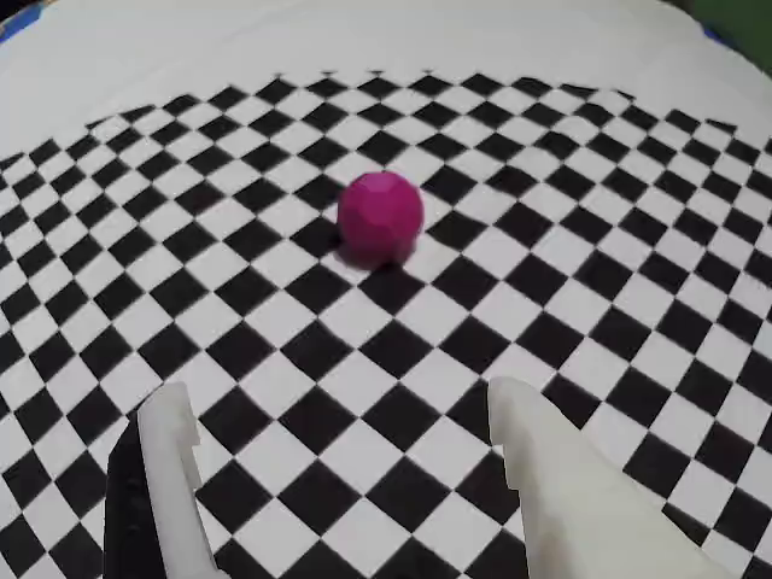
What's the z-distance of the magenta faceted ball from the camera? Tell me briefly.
It's roughly 240mm from the lens.
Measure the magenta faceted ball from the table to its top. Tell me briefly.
Its top is 32mm up.
